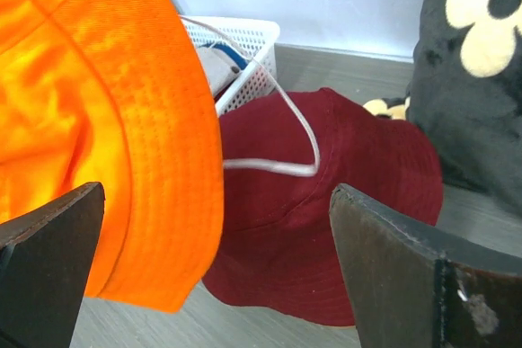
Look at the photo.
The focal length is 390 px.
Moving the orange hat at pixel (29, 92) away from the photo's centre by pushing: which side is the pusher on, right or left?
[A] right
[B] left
[A] right
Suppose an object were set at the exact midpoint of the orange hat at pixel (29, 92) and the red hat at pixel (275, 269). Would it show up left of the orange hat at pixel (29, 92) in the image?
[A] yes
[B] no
[B] no
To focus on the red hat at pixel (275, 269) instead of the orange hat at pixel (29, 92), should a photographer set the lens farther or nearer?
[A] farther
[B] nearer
[A] farther
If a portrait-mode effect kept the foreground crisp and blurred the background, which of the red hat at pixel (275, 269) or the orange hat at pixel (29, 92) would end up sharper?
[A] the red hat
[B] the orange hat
[B] the orange hat
